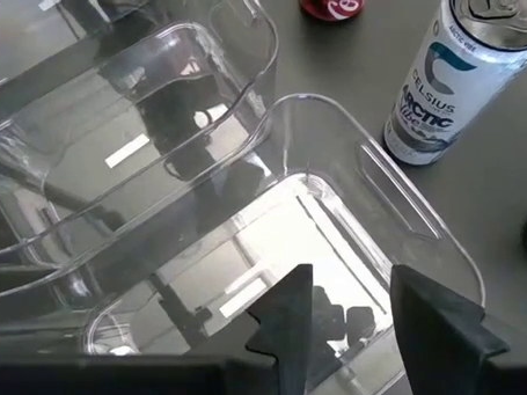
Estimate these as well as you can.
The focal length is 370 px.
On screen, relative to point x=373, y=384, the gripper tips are higher.
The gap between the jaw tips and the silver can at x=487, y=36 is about 143 millimeters.
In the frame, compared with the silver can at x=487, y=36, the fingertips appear lower.
